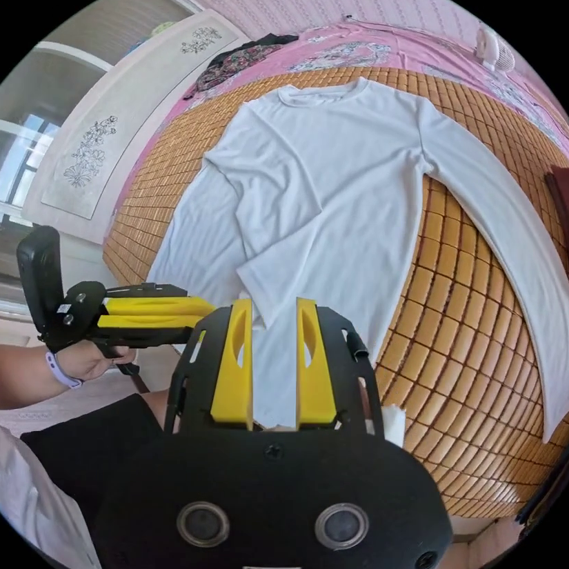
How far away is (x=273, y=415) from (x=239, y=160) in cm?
51.8

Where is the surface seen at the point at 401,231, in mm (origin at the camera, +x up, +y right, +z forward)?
(76, 163, 240)

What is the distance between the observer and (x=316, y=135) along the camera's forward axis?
33.6 centimetres

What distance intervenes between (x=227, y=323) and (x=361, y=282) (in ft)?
0.680

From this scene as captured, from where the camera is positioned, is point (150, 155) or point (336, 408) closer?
point (336, 408)

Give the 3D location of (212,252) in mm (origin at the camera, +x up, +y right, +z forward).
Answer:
(65, -140, 363)

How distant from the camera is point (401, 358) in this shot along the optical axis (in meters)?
0.209

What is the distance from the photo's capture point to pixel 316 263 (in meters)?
0.281

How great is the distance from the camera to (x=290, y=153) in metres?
0.350

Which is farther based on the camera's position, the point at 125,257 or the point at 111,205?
the point at 111,205

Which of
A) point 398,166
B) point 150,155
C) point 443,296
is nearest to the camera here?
point 443,296

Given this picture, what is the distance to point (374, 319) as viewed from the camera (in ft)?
0.766

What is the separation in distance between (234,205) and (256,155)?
139 millimetres

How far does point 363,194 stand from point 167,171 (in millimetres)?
705

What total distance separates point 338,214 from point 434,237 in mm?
146

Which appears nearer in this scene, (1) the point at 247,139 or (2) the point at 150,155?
(1) the point at 247,139

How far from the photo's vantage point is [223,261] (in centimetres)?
34.5

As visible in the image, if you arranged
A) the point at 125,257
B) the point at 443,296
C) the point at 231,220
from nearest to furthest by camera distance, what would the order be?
the point at 443,296 → the point at 231,220 → the point at 125,257

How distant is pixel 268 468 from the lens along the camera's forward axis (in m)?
0.036

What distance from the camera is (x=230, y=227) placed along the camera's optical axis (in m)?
0.356

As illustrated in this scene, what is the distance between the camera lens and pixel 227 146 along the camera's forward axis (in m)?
0.429

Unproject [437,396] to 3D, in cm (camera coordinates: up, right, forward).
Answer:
(-13.6, 19.9, 17.5)

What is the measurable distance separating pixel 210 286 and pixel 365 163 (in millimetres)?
357
